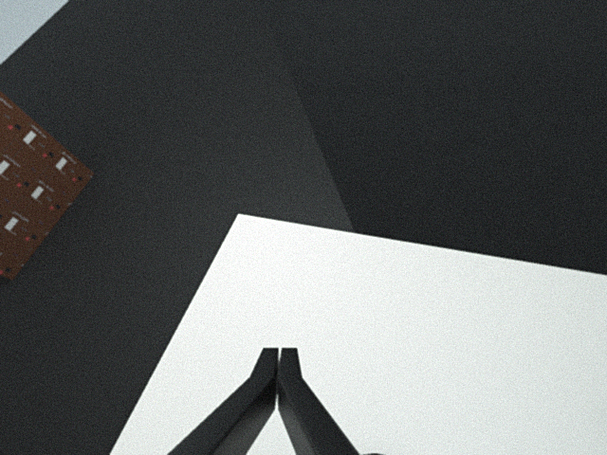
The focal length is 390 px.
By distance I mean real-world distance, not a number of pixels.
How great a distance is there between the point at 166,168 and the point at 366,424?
6.018 feet

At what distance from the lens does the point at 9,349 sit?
1611mm

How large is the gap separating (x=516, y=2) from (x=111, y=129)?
2.407 metres

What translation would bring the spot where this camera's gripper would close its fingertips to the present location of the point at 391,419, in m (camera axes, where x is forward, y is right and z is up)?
(0.200, 0.082, -0.118)

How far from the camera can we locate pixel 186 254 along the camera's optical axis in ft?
5.187

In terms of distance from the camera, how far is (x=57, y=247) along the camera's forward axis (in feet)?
6.174

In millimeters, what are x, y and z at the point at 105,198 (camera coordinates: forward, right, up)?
(1975, -1002, 147)

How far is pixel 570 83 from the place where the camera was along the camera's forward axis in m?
0.454

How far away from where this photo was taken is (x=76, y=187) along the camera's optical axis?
2054mm

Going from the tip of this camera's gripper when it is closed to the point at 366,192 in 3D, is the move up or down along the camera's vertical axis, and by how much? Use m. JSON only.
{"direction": "up", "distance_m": 0.117}

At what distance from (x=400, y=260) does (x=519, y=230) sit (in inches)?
16.86

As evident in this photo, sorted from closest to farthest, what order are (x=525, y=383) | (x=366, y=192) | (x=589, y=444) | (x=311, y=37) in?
(x=589, y=444), (x=525, y=383), (x=311, y=37), (x=366, y=192)

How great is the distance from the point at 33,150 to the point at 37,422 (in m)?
1.205

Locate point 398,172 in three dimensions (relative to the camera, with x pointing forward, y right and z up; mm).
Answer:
(705, 172, 100)

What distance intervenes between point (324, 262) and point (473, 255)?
6.08 inches

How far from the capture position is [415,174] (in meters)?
0.694

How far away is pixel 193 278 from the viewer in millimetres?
1500

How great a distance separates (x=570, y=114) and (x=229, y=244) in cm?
45.7

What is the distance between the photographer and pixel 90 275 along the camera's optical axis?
1698 millimetres

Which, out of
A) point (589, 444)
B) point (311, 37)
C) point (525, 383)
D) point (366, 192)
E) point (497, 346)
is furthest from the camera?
point (366, 192)

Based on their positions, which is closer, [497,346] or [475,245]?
[497,346]

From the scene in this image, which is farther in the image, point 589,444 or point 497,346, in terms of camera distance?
point 497,346

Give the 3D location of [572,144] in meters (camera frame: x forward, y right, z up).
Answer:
(0.522, 0.360, 0.111)

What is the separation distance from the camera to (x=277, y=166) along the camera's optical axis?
1.692m

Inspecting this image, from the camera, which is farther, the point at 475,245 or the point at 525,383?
the point at 475,245

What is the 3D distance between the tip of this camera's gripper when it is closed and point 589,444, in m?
0.284
